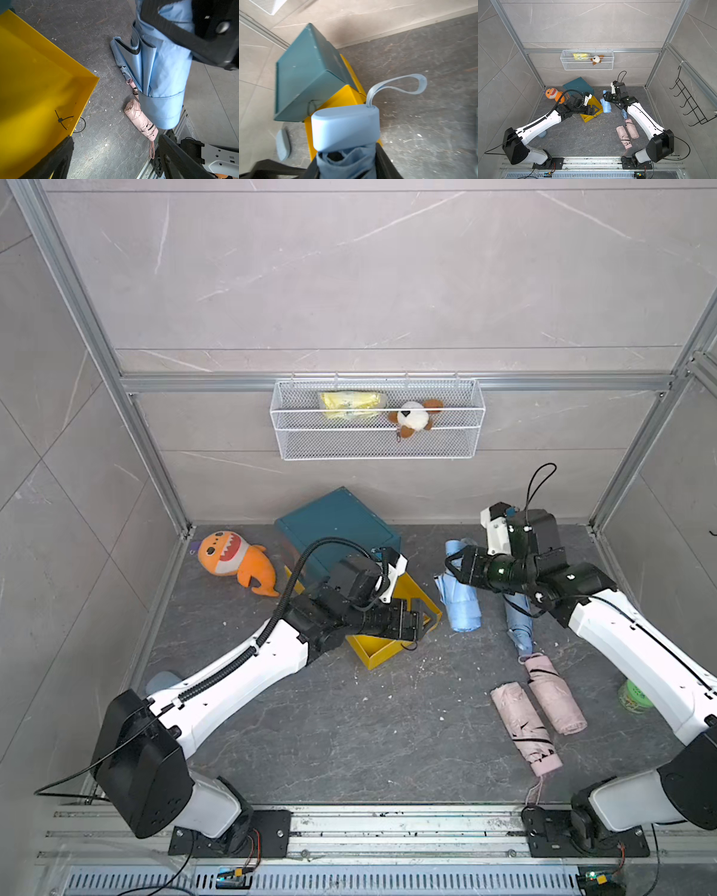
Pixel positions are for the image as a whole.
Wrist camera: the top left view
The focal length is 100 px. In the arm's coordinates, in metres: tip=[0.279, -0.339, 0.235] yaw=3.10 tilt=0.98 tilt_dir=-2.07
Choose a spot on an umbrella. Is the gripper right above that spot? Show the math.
Umbrella: at (164, 80)
Going straight down, the gripper lands at: (71, 132)
Error right in the picture ≈ 0.035 m
Error up in the picture ≈ 0.054 m
Picture right, in the arm's axes = (cos(yaw), sin(yaw)) = (cos(3.10), sin(3.10)) = (-0.999, 0.042)
Picture up, in the arm's axes = (-sin(yaw), cos(yaw)) = (-0.042, -0.999)
Move = error right × picture right + error up × picture up = 0.035 × (-0.999, 0.042) + 0.054 × (-0.042, -0.999) = (-0.037, -0.052) m
Target = tip + move = (0.279, -0.339) + (-0.037, -0.052) = (0.242, -0.391) m
Distance to move = √((-0.037)² + (-0.052)²) = 0.064 m
Lined up (within 0.02 m)? 0.064 ≥ 0.02, so no
